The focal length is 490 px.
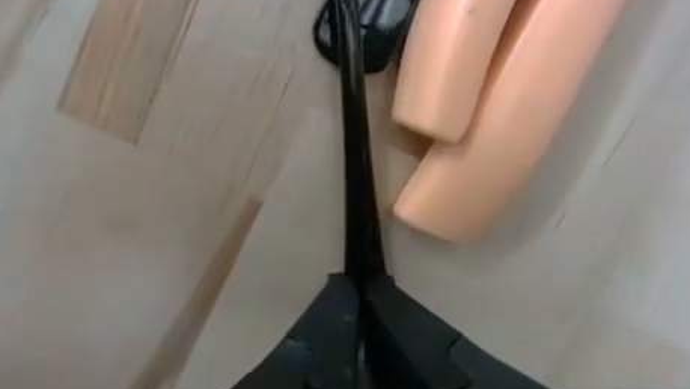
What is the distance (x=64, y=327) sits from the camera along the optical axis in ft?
0.324

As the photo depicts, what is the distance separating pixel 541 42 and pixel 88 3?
0.272 feet

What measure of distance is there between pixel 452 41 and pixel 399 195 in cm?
3.3

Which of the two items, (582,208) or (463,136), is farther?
(582,208)

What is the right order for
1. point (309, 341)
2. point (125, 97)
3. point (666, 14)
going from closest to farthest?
point (309, 341), point (125, 97), point (666, 14)

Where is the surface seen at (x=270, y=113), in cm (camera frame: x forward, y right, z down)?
(9.8, -1.5, -1.6)

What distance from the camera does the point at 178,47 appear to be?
0.302 ft

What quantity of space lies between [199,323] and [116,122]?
4.6 centimetres

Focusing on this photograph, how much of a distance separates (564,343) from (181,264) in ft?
0.324

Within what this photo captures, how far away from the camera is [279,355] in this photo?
67mm

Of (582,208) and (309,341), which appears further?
(582,208)

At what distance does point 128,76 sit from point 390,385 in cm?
7.3

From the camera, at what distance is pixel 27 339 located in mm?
97

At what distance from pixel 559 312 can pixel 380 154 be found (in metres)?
0.065

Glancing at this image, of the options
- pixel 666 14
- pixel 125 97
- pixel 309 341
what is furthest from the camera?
pixel 666 14

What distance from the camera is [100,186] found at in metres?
0.094

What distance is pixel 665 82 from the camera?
0.384 ft

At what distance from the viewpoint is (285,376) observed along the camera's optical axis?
61mm

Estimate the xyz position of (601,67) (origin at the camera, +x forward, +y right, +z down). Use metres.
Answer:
(0.112, 0.057, -0.028)

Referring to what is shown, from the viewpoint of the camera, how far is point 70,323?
99 mm

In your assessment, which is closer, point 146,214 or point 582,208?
point 146,214

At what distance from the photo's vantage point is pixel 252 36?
9.4cm

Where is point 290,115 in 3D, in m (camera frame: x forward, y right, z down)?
(0.099, -0.011, -0.016)
